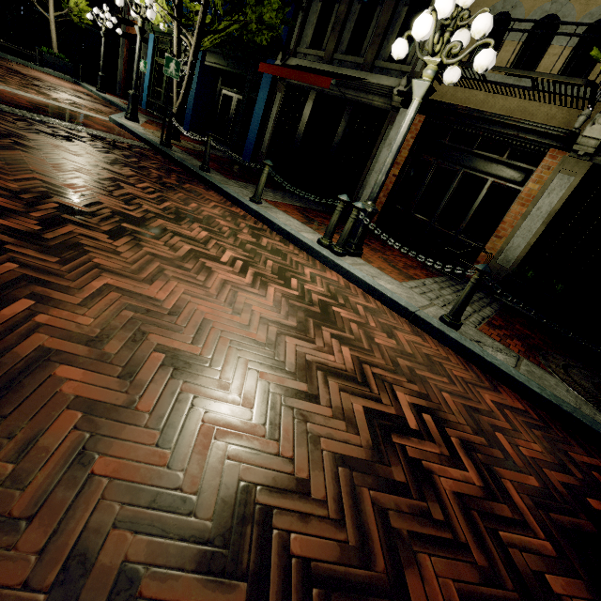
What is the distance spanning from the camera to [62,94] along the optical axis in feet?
35.8

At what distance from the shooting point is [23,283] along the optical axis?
202 cm

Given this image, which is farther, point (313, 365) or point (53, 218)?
point (53, 218)

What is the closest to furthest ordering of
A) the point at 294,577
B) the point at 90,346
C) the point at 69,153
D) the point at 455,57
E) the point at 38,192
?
1. the point at 294,577
2. the point at 90,346
3. the point at 38,192
4. the point at 455,57
5. the point at 69,153

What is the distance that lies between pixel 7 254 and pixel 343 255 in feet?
12.9

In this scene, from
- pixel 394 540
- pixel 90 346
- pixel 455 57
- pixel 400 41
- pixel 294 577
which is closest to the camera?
pixel 294 577

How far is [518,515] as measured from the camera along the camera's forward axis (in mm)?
1831

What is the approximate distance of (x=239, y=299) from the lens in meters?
2.86

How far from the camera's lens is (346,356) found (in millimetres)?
2658

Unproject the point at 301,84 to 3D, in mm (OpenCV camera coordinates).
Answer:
(48, -7333, 10180)

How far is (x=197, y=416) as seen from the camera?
1.62 m

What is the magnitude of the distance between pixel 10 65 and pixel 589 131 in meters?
20.7

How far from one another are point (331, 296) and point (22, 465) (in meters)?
3.02

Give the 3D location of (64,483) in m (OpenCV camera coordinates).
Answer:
(-0.92, 0.71, 1.17)

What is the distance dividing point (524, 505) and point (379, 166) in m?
8.38

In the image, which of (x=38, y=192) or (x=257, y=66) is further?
(x=257, y=66)

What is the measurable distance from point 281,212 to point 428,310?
3.56 m

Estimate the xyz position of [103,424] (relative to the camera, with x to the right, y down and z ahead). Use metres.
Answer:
(-0.92, 0.58, 1.41)

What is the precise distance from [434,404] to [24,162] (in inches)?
218

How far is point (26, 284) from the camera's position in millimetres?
2020

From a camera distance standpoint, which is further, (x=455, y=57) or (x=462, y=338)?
(x=455, y=57)

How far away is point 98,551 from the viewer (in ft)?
3.41

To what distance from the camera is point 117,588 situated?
0.98m
